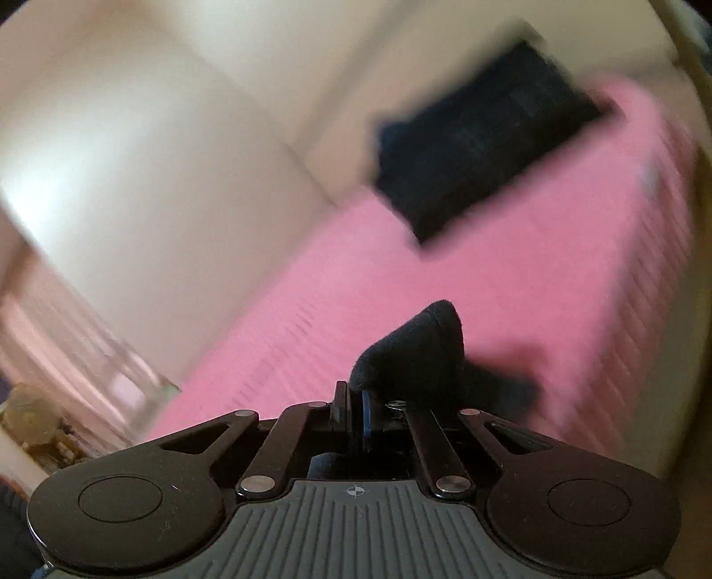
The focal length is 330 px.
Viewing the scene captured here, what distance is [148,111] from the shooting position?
1.220 m

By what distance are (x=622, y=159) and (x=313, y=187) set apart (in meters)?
1.488

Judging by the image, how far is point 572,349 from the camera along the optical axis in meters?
0.155

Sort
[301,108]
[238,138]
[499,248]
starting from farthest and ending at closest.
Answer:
[238,138]
[301,108]
[499,248]

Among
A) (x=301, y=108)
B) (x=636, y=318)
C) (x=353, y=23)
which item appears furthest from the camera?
(x=301, y=108)

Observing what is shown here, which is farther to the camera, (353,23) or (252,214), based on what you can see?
(252,214)

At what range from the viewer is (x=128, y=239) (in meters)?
1.287

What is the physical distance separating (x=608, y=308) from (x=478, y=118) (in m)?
0.276

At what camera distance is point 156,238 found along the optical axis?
52.61 inches

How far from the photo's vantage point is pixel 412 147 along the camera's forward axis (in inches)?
14.16

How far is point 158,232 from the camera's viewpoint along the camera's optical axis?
1.336 meters

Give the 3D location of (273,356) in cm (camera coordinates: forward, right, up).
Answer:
(57.3, -14.9, -8.1)

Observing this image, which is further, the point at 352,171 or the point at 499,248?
the point at 352,171

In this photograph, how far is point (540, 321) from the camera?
188mm

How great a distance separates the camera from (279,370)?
497 mm

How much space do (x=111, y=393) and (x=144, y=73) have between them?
7.032ft

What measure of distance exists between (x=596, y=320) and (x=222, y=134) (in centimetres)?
169.0

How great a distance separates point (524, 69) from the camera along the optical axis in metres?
0.279

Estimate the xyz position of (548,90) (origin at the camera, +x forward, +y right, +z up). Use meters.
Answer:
(0.277, 0.221, 0.254)

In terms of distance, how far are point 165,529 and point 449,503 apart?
0.052 meters

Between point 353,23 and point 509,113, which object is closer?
point 509,113

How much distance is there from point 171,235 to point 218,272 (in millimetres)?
299

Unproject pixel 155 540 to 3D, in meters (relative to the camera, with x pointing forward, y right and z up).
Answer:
(0.039, -0.035, -0.040)
